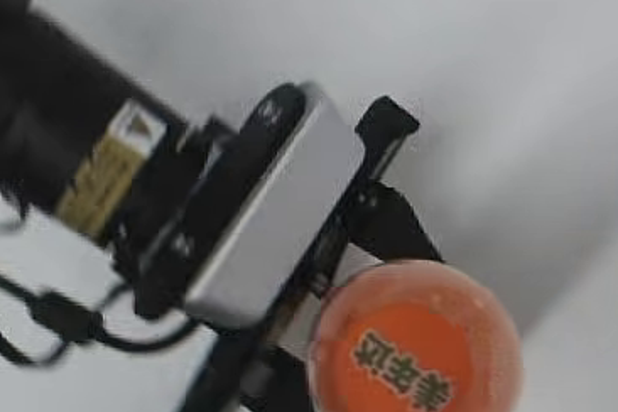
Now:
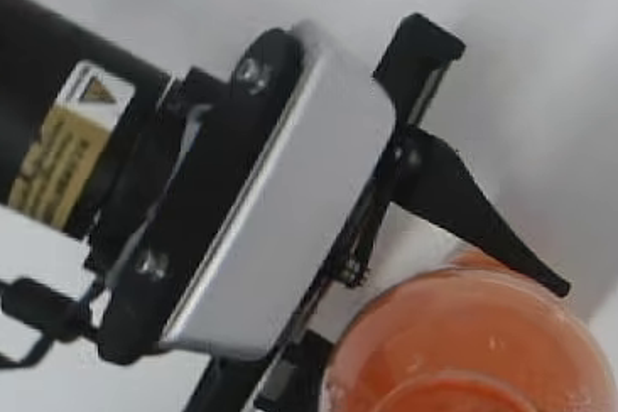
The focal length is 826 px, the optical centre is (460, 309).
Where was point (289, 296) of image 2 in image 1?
[279, 275]
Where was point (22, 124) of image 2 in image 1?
[79, 144]
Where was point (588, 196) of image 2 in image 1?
[517, 250]
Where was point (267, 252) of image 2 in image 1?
[266, 240]
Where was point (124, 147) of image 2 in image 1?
[153, 170]
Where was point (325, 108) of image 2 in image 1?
[316, 141]
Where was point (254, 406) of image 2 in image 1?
[231, 392]
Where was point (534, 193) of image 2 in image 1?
[473, 244]
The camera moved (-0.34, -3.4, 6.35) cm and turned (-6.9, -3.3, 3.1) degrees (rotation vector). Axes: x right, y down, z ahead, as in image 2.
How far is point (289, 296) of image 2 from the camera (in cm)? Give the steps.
In image 1: (279, 275)
Lens distortion: small
Without the rotation = (279, 275) rotated by (6.9, 3.3, -3.1) degrees = (322, 184)
Shift in y = 184 - 296 = -112 px
Pixels from centre = 184 - 309 = -125 px
Depth = (focal length * move down - pixels from centre * move ahead) / shift = (826 * (-3.4) - (-125) * 6.35) / (-112) = (-2808.4 - (-793.75)) / (-112) = -2014.65 / (-112) = 18.0 cm
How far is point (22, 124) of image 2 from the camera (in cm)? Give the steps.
In image 1: (79, 144)
Lens distortion: small
Without the rotation = (79, 144) rotated by (6.9, 3.3, -3.1) degrees = (114, 63)
Shift in x = 114 - 22 = 92 px
Pixels from centre = 114 - 460 = -346 px
Depth = (focal length * move right - pixels from centre * move ahead) / shift = (826 * (-0.34) - (-346) * 6.35) / 92 = (-280.84 - (-2197.1)) / 92 = 1916.26 / 92 = 20.8 cm
